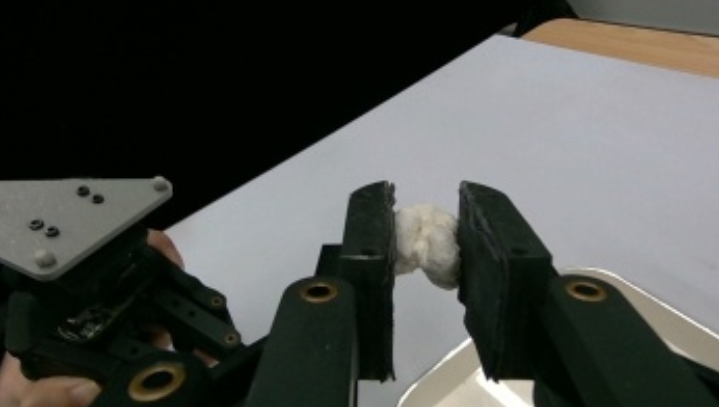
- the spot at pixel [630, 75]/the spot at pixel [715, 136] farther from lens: the spot at pixel [630, 75]
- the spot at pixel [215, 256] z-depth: 43.2 cm
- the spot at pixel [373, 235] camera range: 8.3 cm
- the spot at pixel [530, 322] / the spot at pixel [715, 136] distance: 33.6 cm
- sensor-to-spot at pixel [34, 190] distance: 18.0 cm
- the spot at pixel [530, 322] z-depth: 7.3 cm
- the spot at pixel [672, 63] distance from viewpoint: 41.8 cm
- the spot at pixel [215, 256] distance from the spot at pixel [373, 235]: 37.8 cm
